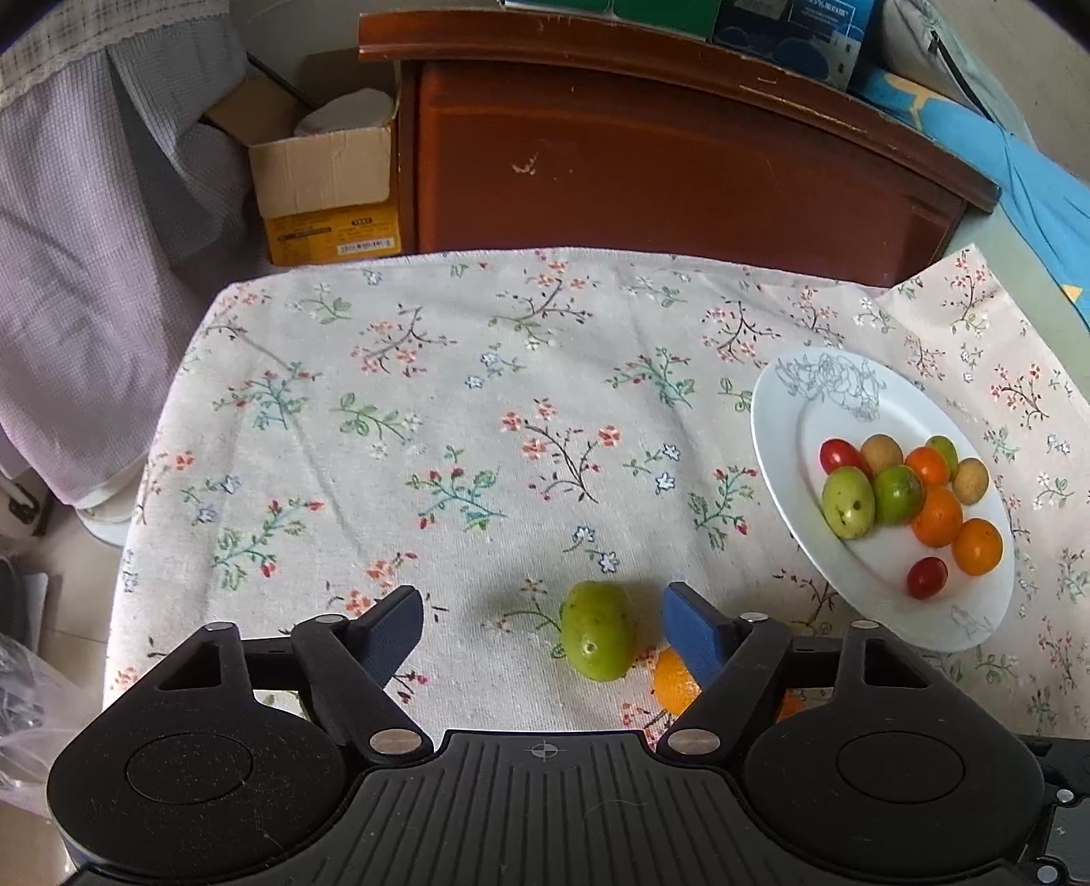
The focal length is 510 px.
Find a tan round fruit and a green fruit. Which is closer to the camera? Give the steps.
Tan round fruit: pixel (971, 481), depth: about 22.7 cm
Green fruit: pixel (596, 623), depth: about 16.1 cm
Comparison: 16.1 < 22.7
Closer: green fruit
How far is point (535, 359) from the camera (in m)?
0.26
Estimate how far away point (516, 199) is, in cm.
27.7
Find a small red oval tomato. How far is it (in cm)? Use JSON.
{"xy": [928, 576], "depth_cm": 18.9}
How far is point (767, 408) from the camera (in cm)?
24.4
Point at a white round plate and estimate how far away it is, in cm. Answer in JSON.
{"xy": [815, 395], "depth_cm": 26.8}
